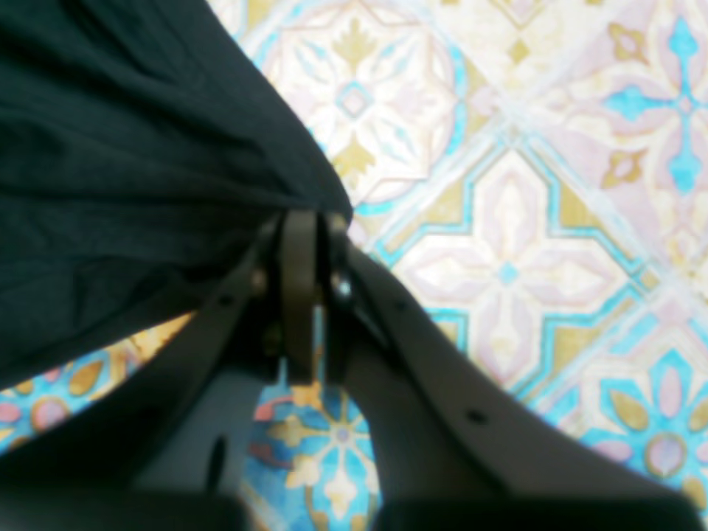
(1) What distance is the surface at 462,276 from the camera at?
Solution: Somewhere near 6 inches.
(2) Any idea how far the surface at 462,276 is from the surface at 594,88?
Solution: Straight line: 3 inches.
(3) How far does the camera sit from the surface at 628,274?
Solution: 6 inches or so.
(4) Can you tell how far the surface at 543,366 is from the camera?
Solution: Roughly 6 inches from the viewpoint.
